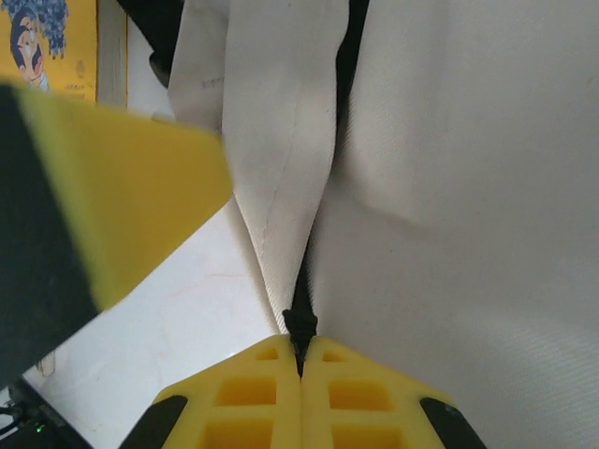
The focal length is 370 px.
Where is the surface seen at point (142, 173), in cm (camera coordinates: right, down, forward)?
(-2.7, -0.9, 6.4)

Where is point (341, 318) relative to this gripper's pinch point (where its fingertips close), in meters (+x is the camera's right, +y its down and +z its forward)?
(0.017, 0.006, 0.061)

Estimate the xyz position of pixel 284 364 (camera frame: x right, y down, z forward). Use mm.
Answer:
(-3, 29, 75)

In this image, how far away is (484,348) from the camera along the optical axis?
0.406 ft

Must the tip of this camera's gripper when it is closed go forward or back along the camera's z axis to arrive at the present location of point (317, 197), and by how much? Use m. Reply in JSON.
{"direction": "forward", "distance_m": 0.035}

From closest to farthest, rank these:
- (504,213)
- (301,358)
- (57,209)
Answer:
(57,209), (301,358), (504,213)

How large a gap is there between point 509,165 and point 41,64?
0.27 meters

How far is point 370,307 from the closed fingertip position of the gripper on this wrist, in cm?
6.0

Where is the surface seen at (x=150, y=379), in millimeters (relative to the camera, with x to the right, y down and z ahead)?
(-108, 114, 268)

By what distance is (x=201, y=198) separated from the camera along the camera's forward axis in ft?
0.25

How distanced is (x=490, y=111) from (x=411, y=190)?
3.3 centimetres

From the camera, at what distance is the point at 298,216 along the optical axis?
5.13 inches

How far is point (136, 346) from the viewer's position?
0.27 metres

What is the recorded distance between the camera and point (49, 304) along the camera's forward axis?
57 millimetres

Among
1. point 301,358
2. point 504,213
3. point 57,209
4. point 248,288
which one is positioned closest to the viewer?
point 57,209

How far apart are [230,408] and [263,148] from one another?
9.1 cm

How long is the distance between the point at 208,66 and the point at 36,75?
0.535ft

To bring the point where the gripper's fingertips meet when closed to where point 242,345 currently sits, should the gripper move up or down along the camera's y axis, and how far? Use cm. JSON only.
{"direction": "down", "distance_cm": 3.4}

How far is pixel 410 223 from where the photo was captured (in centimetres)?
12.9

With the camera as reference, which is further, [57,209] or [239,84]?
[239,84]

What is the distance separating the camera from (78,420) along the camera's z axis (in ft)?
1.21

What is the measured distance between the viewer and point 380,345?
0.15 m

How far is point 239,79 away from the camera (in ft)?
0.44

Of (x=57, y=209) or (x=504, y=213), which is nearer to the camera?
(x=57, y=209)

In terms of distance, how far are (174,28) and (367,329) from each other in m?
0.15

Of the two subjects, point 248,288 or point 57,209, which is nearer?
point 57,209

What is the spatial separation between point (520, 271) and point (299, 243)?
70 mm
